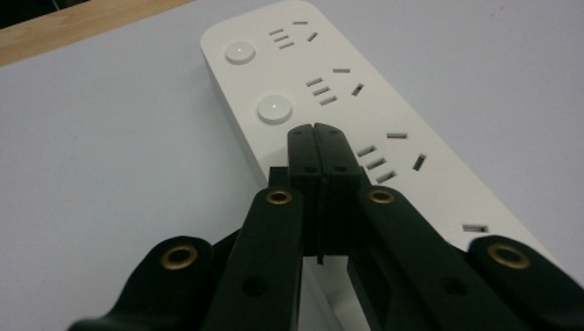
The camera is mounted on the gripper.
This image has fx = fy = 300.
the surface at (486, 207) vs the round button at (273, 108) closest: surface at (486, 207)
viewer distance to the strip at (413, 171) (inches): 4.2
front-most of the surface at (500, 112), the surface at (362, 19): surface at (500, 112)
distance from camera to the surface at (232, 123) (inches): 5.9
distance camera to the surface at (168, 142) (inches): 6.5
